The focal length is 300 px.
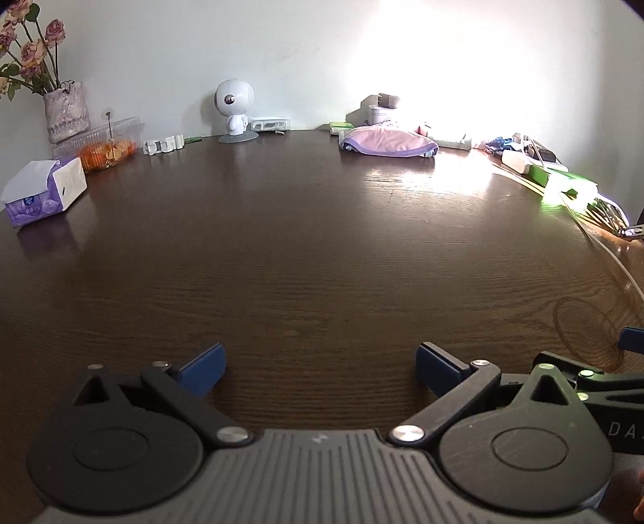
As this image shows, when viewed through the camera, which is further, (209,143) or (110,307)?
(209,143)

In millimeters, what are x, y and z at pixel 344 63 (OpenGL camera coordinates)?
(48, 451, -533)

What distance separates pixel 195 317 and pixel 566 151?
930 mm

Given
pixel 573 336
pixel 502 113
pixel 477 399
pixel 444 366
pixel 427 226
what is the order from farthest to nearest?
1. pixel 502 113
2. pixel 427 226
3. pixel 573 336
4. pixel 444 366
5. pixel 477 399

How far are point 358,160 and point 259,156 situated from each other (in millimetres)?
156

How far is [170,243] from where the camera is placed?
252 millimetres

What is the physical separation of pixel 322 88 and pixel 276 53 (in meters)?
0.134

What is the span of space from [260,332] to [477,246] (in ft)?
0.652

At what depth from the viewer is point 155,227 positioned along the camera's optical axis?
0.278 m

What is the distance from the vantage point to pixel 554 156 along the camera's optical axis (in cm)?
44.5

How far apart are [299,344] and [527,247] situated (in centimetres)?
24.0

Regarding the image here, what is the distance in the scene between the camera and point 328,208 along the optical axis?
301mm

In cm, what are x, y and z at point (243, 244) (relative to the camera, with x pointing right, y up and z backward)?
(-6.7, 2.6, -24.9)

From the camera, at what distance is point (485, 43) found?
45.9 cm

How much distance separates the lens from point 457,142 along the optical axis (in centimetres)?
52.3

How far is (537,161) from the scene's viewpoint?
1.420 feet

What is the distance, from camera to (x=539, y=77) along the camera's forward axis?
47.8cm

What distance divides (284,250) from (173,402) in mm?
181

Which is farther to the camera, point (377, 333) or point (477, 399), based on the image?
point (377, 333)

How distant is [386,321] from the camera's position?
0.180 metres

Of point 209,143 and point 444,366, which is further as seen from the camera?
point 209,143

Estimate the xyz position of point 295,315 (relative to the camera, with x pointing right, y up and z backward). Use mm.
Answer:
(-16, -25, -184)

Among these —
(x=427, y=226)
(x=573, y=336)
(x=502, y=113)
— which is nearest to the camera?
(x=573, y=336)
